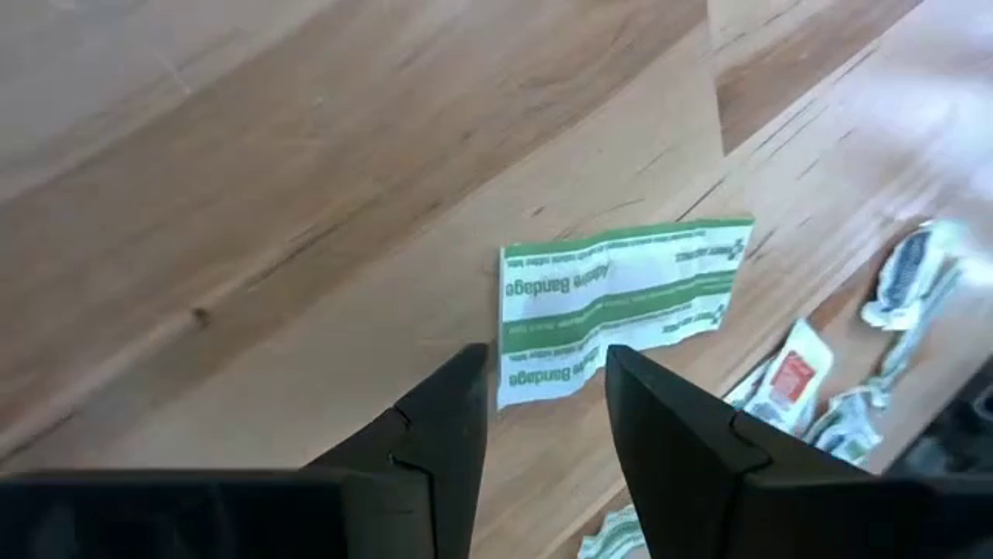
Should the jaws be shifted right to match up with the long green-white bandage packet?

Yes.

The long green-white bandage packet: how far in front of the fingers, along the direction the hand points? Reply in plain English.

Projected onto the approach axis, the distance from the fingertips to the long green-white bandage packet comes to 1.5 cm.

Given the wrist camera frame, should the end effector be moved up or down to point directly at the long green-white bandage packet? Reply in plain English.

In the camera picture, the jaws need to travel toward the long green-white bandage packet by going up.

